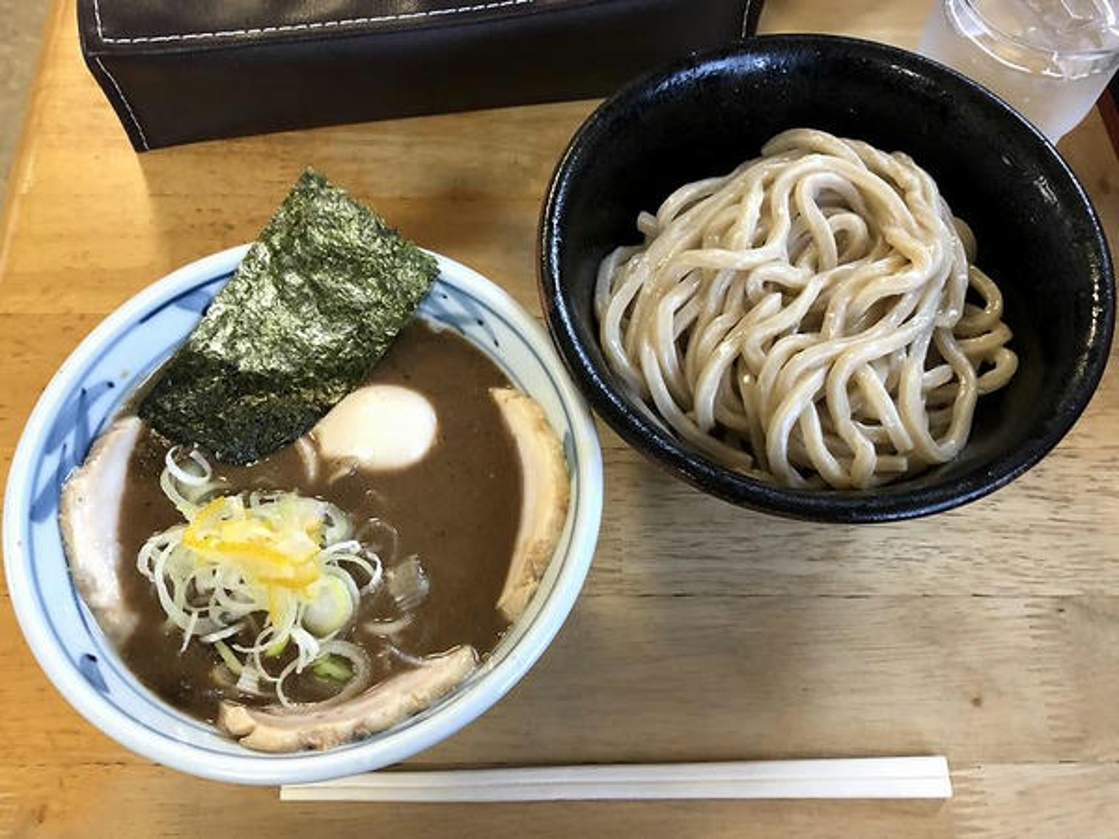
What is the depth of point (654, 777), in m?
0.333
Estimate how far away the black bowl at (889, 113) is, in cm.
34.9
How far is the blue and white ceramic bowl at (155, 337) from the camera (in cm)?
30.9
